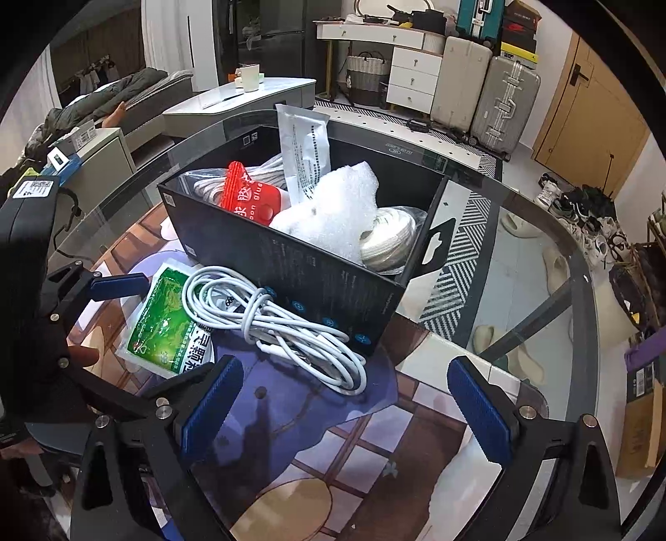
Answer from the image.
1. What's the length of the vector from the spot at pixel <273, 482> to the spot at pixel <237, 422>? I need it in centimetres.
Somewhere around 4.4 cm.
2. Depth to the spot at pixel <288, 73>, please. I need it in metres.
It's roughly 1.560 m from the lens.
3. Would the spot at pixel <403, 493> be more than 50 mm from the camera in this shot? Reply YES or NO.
YES
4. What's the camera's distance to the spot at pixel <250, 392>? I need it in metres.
Looks like 0.143 m.
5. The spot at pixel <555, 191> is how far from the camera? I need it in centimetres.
101.6 cm.
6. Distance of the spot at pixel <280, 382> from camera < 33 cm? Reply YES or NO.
YES
